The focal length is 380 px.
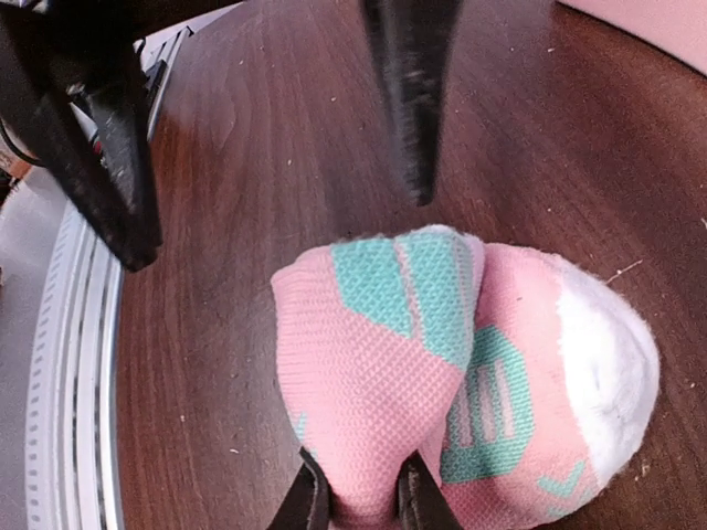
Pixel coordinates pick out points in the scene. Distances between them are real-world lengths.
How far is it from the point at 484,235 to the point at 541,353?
0.178 ft

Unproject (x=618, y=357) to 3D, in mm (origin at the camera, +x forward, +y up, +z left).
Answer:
(74, -23, -63)

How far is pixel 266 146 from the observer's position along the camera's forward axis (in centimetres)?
20.2

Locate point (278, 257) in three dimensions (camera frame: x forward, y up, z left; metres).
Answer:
(0.162, 0.002, 0.035)

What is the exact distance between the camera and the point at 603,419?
7.3cm

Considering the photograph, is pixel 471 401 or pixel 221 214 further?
pixel 221 214

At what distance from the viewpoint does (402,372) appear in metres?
0.077

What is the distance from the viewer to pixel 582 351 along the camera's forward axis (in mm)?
80

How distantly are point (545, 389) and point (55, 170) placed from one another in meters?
0.129

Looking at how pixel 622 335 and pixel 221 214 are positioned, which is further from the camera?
pixel 221 214

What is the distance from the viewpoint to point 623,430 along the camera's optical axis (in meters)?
0.071

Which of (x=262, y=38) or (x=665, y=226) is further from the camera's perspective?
(x=262, y=38)

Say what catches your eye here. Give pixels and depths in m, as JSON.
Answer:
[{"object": "pink sock", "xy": [441, 366], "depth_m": 0.078}]

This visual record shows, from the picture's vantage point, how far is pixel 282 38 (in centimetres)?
27.0

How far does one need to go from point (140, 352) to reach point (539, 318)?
186 millimetres

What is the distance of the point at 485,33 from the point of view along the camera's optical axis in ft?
0.593

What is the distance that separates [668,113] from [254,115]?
23.4 cm

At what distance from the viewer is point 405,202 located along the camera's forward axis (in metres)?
0.149
